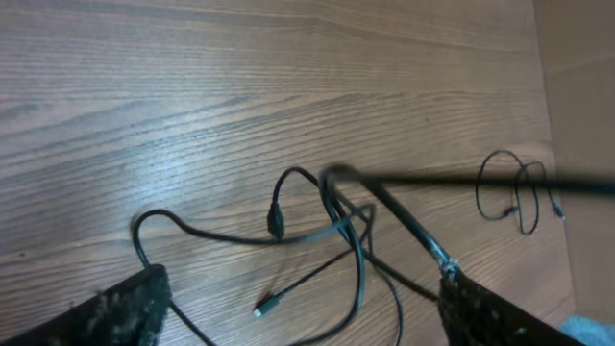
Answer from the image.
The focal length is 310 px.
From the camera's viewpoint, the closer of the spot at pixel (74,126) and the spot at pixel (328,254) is the spot at pixel (74,126).
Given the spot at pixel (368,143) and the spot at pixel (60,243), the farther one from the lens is the spot at pixel (368,143).
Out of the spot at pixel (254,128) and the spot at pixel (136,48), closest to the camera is the spot at pixel (136,48).
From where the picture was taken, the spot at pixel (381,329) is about 17.2 inches away.
